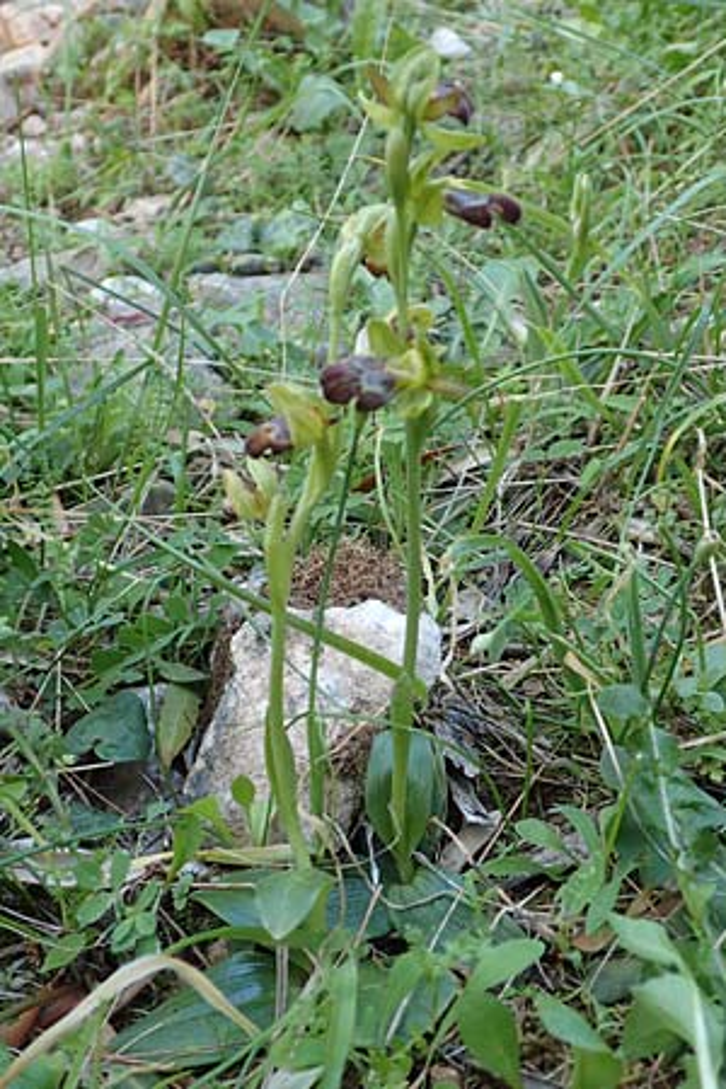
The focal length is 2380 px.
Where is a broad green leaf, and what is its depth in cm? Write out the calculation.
Location: (335, 908)
Edges: (194, 899), (388, 915)
Apparent size = √((388 - 194)² + (915 - 899)²) = 195 px
True size ≈ 5.1 cm
Distance from the camera = focal length × true size / apparent size = 2380 × 5.1 / 195 = 62.2 cm
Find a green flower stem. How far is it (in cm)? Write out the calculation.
Location: (417, 540)
Edges: (402, 127), (410, 874)
Apparent size = √((410 - 402)² + (874 - 127)²) = 747 px
True size ≈ 18.6 cm
Distance from the camera = focal length × true size / apparent size = 2380 × 18.6 / 747 = 59.3 cm
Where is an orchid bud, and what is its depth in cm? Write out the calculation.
Location: (398, 163)
Edges: (398, 127), (398, 202)
Apparent size = 202 - 127 = 75 px
True size ≈ 1.7 cm
Distance from the camera = focal length × true size / apparent size = 2380 × 1.7 / 75 = 53.9 cm
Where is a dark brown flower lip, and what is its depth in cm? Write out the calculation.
Location: (482, 206)
Edges: (444, 202), (521, 214)
Apparent size = √((521 - 444)² + (214 - 202)²) = 78 px
True size ≈ 1.9 cm
Distance from the camera = focal length × true size / apparent size = 2380 × 1.9 / 78 = 58.0 cm
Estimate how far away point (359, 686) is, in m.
0.686
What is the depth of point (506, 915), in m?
0.626
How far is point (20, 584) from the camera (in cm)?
75.6
